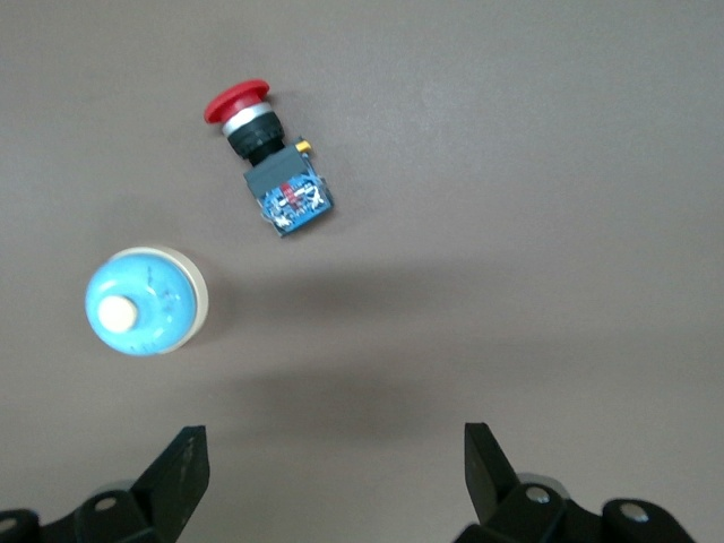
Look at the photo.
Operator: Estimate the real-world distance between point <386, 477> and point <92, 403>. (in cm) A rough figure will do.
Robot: Close to 20 cm.
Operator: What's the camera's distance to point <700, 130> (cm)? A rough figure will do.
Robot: Around 24 cm.
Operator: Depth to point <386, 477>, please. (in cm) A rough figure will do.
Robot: 28 cm from the camera.
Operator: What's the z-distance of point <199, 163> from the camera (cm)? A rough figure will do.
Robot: Approximately 25 cm.
